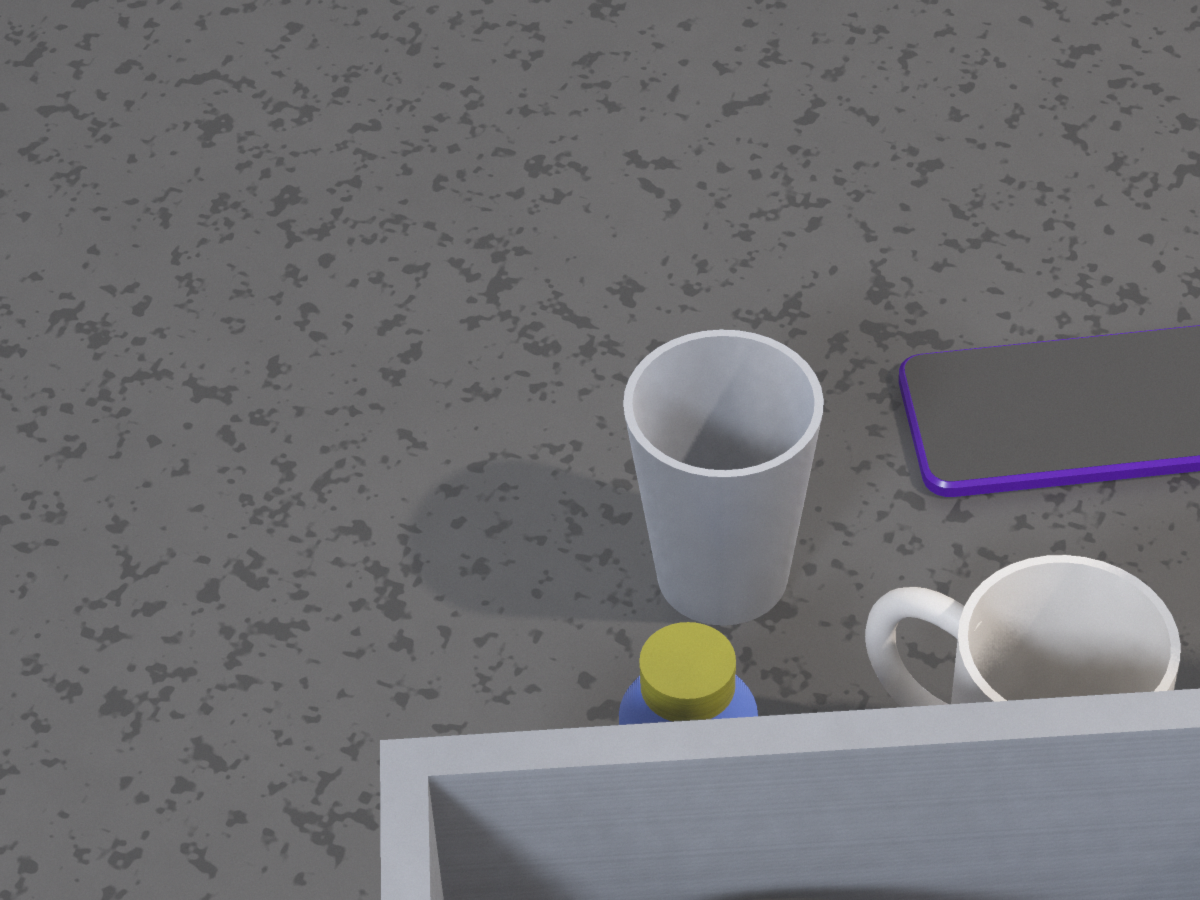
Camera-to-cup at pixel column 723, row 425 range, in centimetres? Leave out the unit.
102.4
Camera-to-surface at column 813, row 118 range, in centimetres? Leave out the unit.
120.6
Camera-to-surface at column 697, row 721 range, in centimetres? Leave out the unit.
85.4
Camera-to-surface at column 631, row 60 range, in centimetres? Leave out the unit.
123.4
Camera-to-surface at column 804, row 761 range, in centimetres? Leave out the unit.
84.9
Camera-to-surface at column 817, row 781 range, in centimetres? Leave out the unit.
85.7
